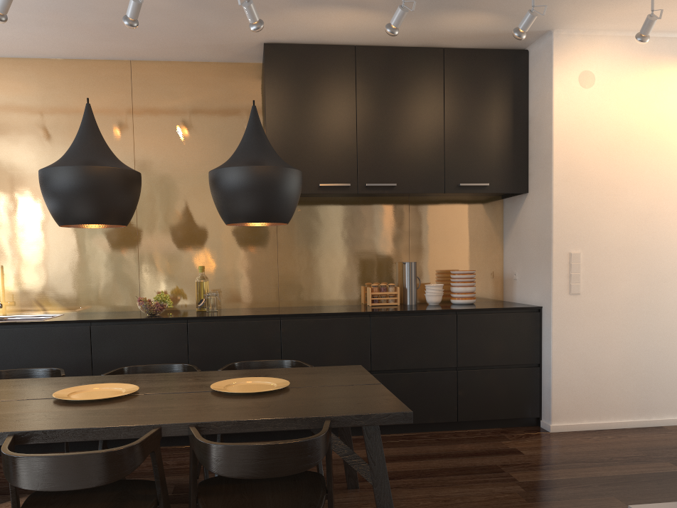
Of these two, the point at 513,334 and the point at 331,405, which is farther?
the point at 513,334

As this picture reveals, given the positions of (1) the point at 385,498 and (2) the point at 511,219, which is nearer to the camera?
(1) the point at 385,498

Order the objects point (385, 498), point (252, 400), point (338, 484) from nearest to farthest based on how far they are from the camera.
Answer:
point (385, 498), point (252, 400), point (338, 484)

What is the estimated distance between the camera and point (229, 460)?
1944mm

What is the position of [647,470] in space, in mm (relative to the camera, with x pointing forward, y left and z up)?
(3573, -1790, -1253)

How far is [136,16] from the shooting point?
343 cm

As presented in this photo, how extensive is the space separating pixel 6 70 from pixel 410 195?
3.17 meters

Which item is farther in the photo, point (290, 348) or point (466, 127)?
point (466, 127)

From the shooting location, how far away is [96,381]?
3.01 metres

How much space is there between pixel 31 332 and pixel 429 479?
8.85 feet

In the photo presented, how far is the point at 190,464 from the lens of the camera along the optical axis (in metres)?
2.15

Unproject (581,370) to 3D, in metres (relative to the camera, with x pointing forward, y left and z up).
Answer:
(4.45, -1.73, -0.83)

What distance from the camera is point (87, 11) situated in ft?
12.9

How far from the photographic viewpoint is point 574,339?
4.44m

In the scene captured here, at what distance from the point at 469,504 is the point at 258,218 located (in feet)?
5.86

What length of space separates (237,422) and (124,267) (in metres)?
2.96

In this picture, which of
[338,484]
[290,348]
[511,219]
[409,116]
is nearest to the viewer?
[338,484]

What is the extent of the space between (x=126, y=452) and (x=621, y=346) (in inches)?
146

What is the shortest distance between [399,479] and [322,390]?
1.12 m

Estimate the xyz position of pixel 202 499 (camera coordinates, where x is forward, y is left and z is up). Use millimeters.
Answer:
(2181, 487, -875)

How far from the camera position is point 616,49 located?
4.51 m

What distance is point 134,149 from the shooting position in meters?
4.86

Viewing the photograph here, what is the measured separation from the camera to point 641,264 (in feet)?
14.8
